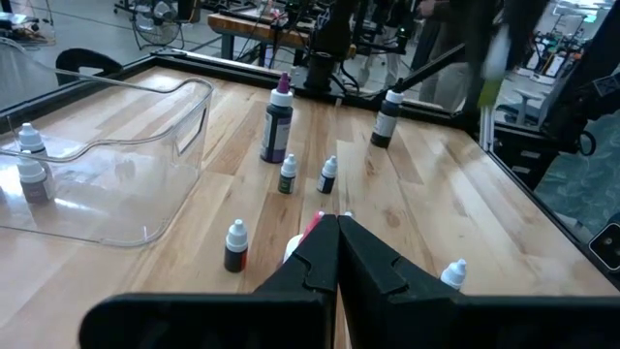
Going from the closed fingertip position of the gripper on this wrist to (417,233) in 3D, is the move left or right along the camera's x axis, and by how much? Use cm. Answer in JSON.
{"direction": "right", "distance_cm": 11.0}

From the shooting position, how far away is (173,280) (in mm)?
244

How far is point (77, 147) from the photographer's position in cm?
36.9

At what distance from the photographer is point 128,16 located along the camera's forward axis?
152.91 inches

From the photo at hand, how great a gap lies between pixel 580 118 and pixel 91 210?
2.924ft

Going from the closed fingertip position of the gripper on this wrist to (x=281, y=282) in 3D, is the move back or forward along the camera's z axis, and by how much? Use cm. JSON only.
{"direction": "back", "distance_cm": 4.8}

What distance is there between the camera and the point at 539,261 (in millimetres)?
358

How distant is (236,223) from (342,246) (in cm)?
18.1

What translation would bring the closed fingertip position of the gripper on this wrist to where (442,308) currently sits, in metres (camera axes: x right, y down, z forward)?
(0.006, -0.002, -0.070)

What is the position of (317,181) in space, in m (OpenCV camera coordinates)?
(0.006, 0.006, 0.414)

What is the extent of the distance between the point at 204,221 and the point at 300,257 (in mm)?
258

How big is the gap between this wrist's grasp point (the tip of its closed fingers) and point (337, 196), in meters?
0.285

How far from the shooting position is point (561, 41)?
282.3 cm

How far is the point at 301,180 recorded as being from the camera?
0.409 meters

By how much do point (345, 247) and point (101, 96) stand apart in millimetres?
572

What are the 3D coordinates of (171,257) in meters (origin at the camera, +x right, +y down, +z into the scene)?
(-0.118, 0.067, 0.263)

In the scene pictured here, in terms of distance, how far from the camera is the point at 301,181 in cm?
40.7

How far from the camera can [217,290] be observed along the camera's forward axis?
0.245m

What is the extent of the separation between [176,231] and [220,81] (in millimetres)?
490

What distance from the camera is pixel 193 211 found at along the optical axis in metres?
0.317

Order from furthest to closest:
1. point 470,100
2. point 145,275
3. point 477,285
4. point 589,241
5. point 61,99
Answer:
point 470,100, point 61,99, point 589,241, point 477,285, point 145,275

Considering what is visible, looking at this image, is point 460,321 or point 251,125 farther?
point 251,125

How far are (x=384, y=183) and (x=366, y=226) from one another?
0.362 ft

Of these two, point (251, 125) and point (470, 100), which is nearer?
point (251, 125)

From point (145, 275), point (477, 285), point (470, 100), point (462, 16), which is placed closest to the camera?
point (462, 16)

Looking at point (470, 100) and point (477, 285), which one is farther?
point (470, 100)

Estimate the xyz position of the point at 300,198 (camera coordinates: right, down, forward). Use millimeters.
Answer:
(-14, 25, 374)
